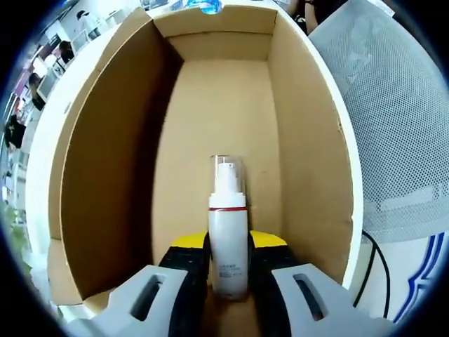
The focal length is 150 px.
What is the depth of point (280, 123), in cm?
13.7
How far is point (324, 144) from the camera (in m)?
0.065
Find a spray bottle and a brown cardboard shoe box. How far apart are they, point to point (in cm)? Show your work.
Spray bottle: at (228, 212), depth ≈ 10.2 cm
Brown cardboard shoe box: at (187, 86), depth ≈ 16.1 cm
Gap in the image plane ≈ 14.3 cm
Depth gap = 16.1 − 10.2 = 5.9 cm
Distance = √(gap in the image plane² + depth gap²) = √(14.3² + 5.9²) = 15.5 cm
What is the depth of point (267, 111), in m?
0.153
